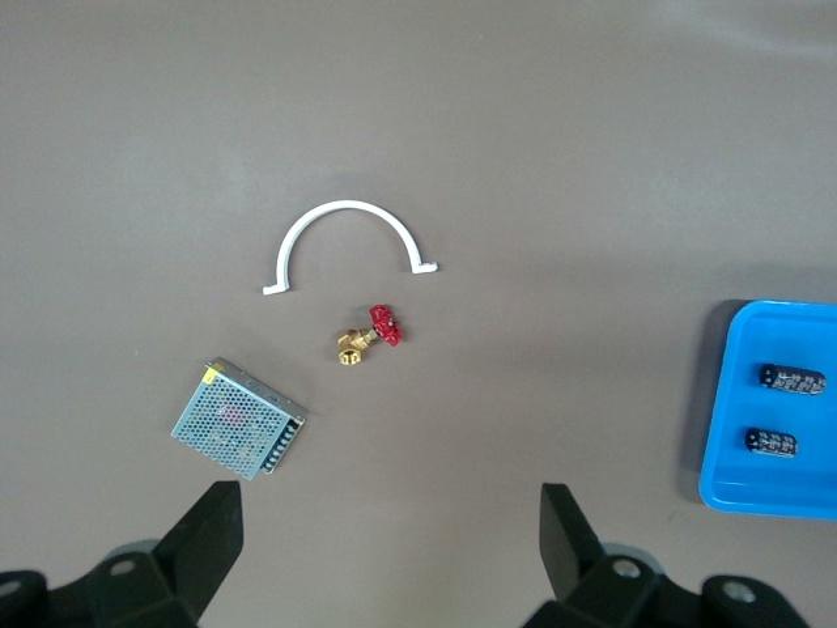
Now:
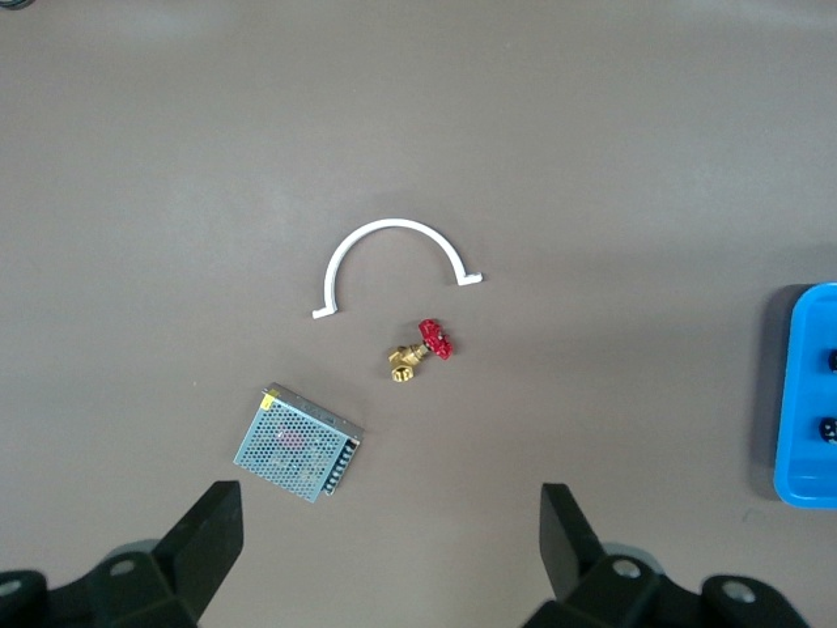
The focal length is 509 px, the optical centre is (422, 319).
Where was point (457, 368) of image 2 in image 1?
[405, 355]
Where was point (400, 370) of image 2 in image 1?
[348, 354]
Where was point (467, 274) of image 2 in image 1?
[422, 262]
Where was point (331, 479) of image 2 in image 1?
[271, 458]
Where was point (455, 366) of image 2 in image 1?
[404, 354]
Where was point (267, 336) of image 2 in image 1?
[215, 309]
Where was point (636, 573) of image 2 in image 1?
on the gripper
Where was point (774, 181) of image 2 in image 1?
[725, 198]
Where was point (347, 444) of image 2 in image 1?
[289, 423]
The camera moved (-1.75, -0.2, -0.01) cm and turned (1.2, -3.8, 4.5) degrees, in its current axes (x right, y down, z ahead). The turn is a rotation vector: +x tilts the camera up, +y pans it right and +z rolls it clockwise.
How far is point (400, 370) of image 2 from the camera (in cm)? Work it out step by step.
Same point in image 1: (348, 354)
Lens distortion: small
With the camera's turn undone = (348, 354) rotated by (-1.2, 3.8, -4.5) degrees = (385, 369)
Parallax in x = 385 - 400 = -15 px
Pixels from centre = 385 - 422 = -37 px
Depth = (focal length × move right - pixels from centre × move ahead) / parallax = (509 × (-1.75) - (-37) × (-0.01)) / (-15) = (-890.75 - 0.37) / (-15) = -891.12 / (-15) = 59.4 cm
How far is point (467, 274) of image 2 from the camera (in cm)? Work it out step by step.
Same point in image 1: (422, 262)
Lens distortion: small
With the camera's turn undone = (422, 262) rotated by (-1.2, 3.8, -4.5) degrees = (452, 272)
Parallax in x = 452 - 467 = -15 px
Pixels from centre = 452 - 422 = 30 px
Depth = (focal length × move right - pixels from centre × move ahead) / parallax = (509 × (-1.75) - 30 × (-0.01)) / (-15) = (-890.75 - (-0.3)) / (-15) = -890.45 / (-15) = 59.4 cm
